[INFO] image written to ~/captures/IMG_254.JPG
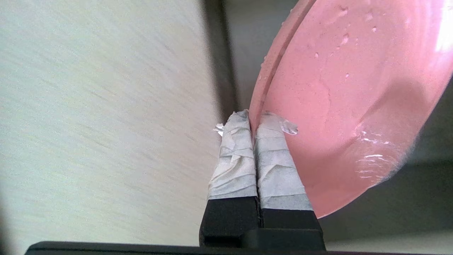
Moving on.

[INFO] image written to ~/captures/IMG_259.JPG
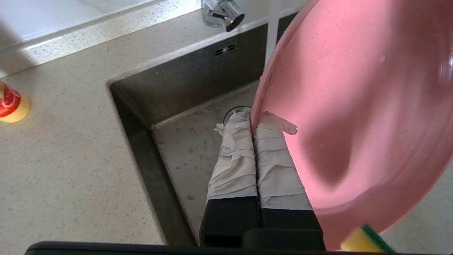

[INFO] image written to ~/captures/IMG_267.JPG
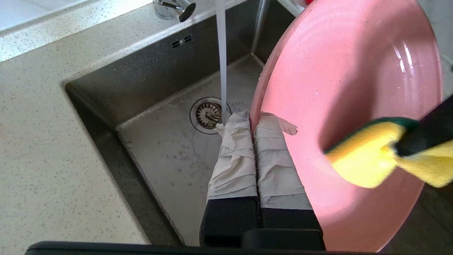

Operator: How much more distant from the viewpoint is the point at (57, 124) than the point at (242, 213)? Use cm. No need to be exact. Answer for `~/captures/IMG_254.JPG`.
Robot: 17cm
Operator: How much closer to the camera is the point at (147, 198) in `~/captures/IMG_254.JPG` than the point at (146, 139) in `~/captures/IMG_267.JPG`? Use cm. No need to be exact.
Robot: 35cm
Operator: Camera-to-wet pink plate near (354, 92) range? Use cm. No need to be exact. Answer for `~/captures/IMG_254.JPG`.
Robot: 17cm
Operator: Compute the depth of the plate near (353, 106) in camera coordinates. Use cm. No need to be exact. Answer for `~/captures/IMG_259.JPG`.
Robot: 16cm
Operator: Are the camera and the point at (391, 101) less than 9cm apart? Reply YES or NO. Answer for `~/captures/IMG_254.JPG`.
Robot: NO
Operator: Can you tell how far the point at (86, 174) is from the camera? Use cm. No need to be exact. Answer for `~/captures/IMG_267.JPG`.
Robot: 34cm
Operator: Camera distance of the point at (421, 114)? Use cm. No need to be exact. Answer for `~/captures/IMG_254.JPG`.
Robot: 19cm
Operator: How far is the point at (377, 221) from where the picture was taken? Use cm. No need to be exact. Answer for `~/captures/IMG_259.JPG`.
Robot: 18cm
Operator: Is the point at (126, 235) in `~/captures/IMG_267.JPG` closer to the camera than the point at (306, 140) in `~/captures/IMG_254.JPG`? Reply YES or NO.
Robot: NO
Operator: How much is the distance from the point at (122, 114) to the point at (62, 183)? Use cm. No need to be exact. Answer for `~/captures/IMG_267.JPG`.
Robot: 27cm
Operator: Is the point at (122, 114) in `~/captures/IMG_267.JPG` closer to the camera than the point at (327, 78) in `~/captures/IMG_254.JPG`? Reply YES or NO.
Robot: NO
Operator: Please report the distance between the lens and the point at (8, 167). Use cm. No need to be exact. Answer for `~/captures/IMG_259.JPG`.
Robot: 35cm
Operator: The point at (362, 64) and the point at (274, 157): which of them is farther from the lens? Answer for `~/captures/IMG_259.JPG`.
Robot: the point at (362, 64)
